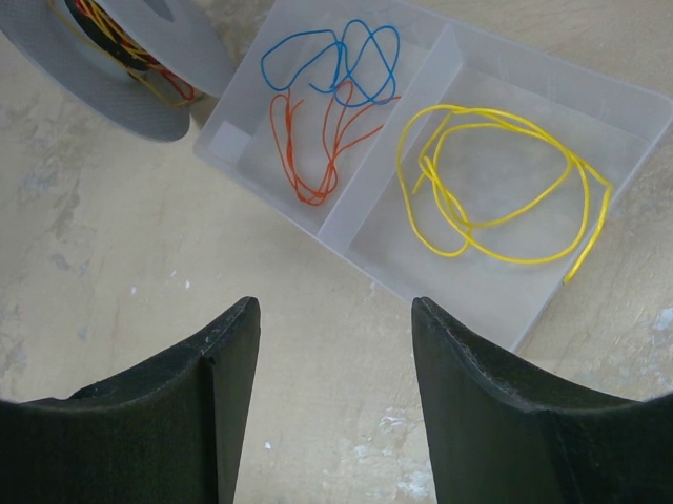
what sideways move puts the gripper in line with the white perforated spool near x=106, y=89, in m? left by 0.174 m
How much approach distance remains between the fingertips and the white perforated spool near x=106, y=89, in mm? roughly 232 mm
